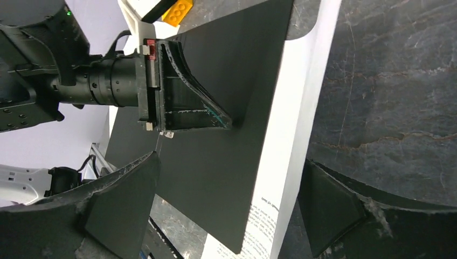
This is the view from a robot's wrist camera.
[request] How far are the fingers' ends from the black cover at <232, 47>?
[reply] 227mm
